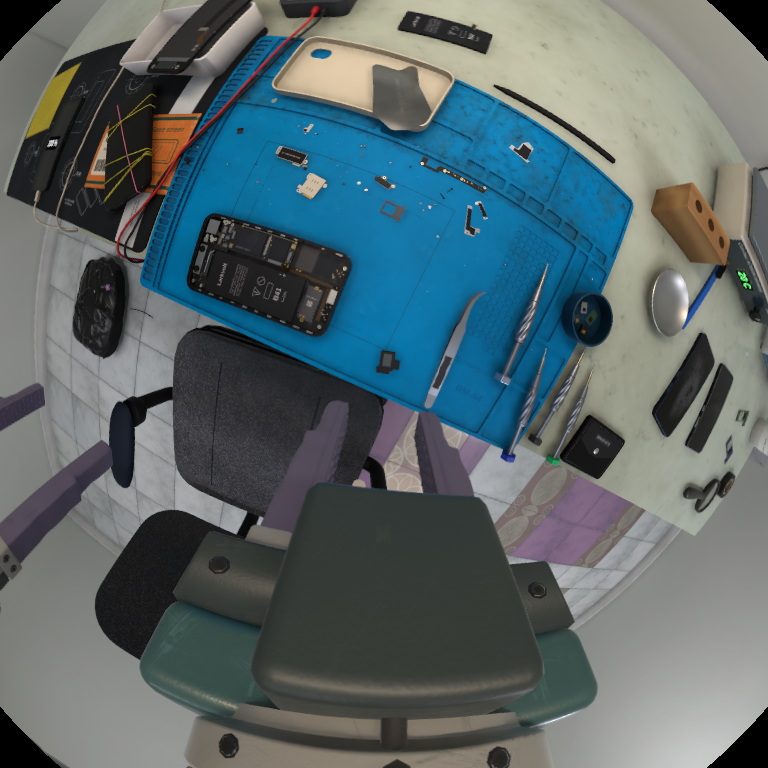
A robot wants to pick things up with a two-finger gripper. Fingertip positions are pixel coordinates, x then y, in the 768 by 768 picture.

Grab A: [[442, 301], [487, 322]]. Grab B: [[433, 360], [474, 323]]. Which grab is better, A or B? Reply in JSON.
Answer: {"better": "A", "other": "slips"}

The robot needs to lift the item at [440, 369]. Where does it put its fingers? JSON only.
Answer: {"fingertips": [[439, 330], [472, 343]]}

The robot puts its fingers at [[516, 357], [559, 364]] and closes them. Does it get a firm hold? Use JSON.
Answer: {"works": false, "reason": "off_balance"}

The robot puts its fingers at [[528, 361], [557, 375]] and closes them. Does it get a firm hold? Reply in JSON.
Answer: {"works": false, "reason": "off_balance"}

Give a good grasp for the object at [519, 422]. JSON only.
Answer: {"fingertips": [[510, 404], [537, 411]]}

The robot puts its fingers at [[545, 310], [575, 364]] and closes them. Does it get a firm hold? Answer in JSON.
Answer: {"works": false, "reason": "slips"}

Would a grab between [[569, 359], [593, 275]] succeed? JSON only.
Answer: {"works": true}

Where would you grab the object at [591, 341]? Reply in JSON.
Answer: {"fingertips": [[575, 353], [587, 280]]}

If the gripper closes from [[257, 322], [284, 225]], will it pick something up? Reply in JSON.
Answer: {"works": true}

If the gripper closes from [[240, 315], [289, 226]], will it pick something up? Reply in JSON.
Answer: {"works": true}

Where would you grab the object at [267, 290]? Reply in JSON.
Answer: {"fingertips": [[246, 318], [280, 223]]}

